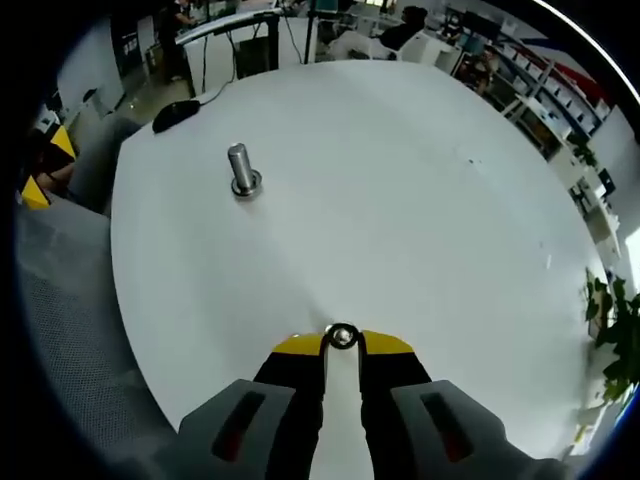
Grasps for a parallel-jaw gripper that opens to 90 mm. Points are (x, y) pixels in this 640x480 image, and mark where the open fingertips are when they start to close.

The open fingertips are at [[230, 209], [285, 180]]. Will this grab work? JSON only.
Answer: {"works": false, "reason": "misses"}

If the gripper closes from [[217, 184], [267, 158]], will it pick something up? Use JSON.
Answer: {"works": true}

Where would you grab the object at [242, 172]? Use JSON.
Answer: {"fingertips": [[224, 178], [261, 164]]}

